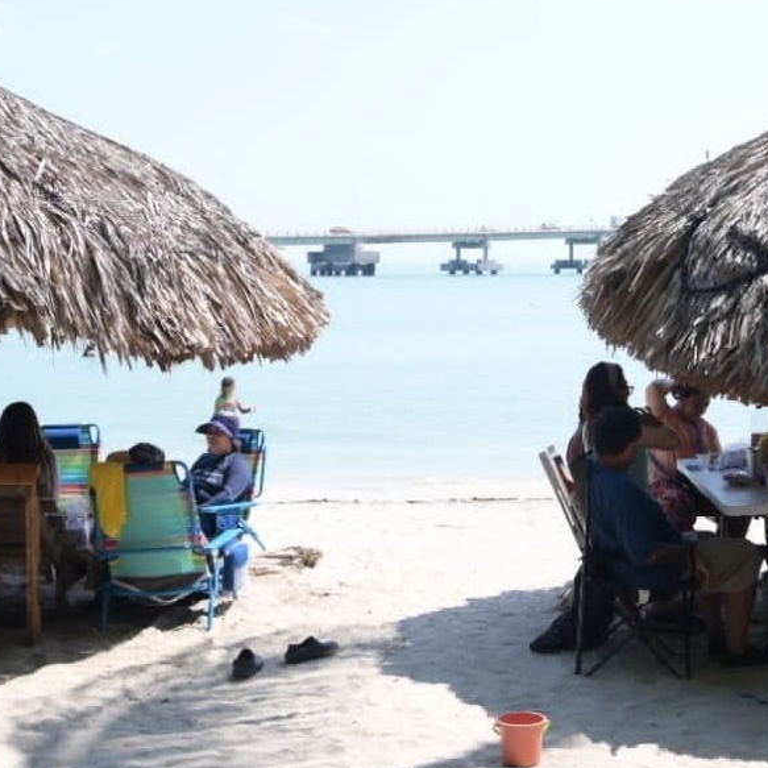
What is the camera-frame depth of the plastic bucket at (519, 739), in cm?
452.3
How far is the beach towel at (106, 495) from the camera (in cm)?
643.4
